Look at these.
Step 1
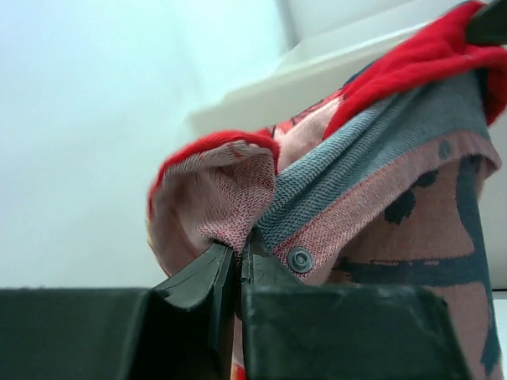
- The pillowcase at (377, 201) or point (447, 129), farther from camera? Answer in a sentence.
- From the camera's viewpoint, the farther of the pillowcase at (377, 201) and point (447, 129) is point (447, 129).
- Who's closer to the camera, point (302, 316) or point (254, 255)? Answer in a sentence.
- Of point (302, 316) and point (254, 255), the shallower in depth is point (302, 316).
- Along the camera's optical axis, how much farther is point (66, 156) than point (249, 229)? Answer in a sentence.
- From the camera, point (66, 156) is more distant than point (249, 229) by 37.0 centimetres.
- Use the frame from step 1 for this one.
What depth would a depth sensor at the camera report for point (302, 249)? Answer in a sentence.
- Point (302, 249) lies at roughly 14.6 centimetres from the camera.
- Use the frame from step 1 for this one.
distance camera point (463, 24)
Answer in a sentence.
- Looking through the camera, point (463, 24) is about 22.9 centimetres away.
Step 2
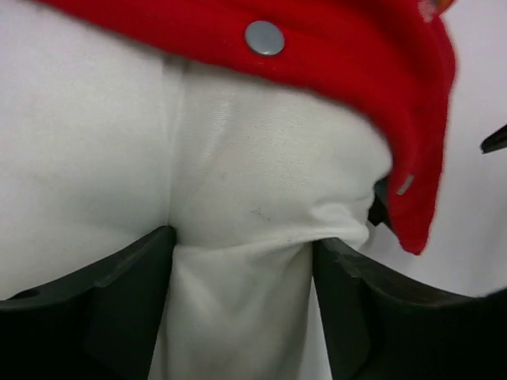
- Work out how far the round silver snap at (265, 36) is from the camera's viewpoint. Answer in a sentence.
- Looking through the camera, the round silver snap at (265, 36) is about 13.0 centimetres away.
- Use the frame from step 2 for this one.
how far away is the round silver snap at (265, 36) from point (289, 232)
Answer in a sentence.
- The distance separating point (289, 232) and the round silver snap at (265, 36) is roughly 7.8 centimetres.
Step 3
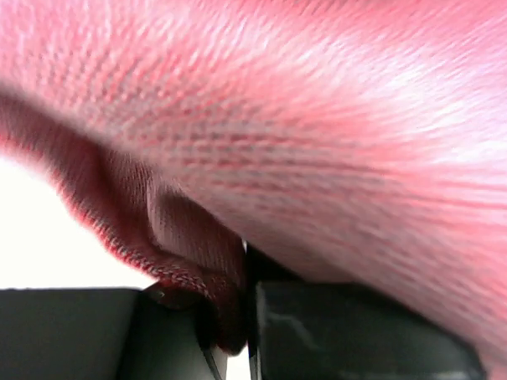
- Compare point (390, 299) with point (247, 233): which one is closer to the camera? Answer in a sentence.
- In the depth comparison of point (390, 299) and point (247, 233), the closer one is point (390, 299).
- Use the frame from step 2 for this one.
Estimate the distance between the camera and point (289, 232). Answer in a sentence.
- Point (289, 232) has a depth from the camera of 12.6 centimetres.
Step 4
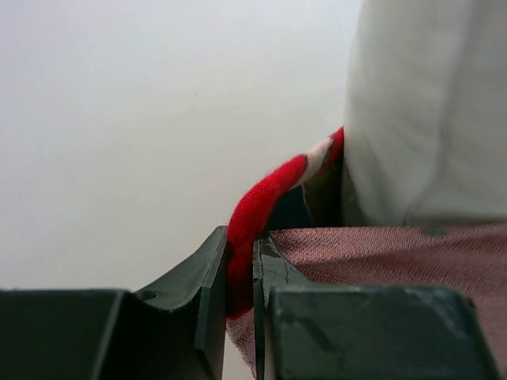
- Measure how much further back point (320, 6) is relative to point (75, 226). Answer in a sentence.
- The depth of point (320, 6) exceeds that of point (75, 226) by 26.6 centimetres.
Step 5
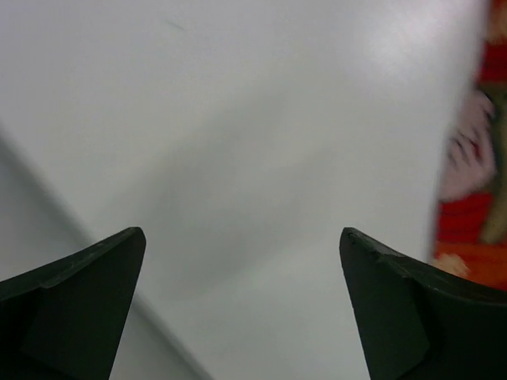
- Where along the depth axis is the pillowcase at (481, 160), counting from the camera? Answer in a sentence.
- The pillowcase at (481, 160) has a depth from the camera of 25.4 centimetres.
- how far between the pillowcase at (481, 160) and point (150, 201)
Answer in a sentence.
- The Euclidean distance from the pillowcase at (481, 160) to point (150, 201) measures 30.4 centimetres.
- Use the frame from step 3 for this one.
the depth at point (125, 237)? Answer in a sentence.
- The z-distance from the camera to point (125, 237) is 7.5 centimetres.
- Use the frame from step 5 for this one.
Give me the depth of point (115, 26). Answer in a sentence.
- Looking through the camera, point (115, 26) is about 29.9 centimetres away.
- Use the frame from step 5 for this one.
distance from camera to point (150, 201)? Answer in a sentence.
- The range from the camera to point (150, 201) is 34.8 centimetres.
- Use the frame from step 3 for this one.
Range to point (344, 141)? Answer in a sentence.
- Along the camera's viewing axis, point (344, 141) is 5.0 centimetres out.
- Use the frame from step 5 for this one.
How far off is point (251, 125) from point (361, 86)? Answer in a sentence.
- The 3D distance between point (361, 86) and point (251, 125) comes to 9.9 centimetres.
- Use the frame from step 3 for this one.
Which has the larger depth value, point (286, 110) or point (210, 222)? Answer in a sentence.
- Of point (286, 110) and point (210, 222), the camera is farther from point (210, 222).
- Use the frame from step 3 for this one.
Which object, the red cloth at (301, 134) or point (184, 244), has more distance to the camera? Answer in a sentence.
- Comparing how far the red cloth at (301, 134) and point (184, 244) are from the camera, the farther is point (184, 244).
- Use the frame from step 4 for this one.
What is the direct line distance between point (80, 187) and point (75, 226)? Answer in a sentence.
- The distance of point (80, 187) from point (75, 226) is about 5.7 centimetres.
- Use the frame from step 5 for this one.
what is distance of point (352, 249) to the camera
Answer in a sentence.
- From the lens, point (352, 249) is about 13.0 centimetres away.
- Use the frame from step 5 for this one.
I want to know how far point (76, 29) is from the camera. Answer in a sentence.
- In camera coordinates, point (76, 29) has a depth of 30.7 centimetres.
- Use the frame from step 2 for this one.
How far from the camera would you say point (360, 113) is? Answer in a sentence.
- Along the camera's viewing axis, point (360, 113) is 14.1 centimetres out.
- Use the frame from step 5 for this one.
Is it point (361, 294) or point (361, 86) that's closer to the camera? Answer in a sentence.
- From the camera's viewpoint, the closer of point (361, 294) and point (361, 86) is point (361, 294).
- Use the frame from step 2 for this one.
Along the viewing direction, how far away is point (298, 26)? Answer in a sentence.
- Measured from the camera, point (298, 26) is 13.9 centimetres away.
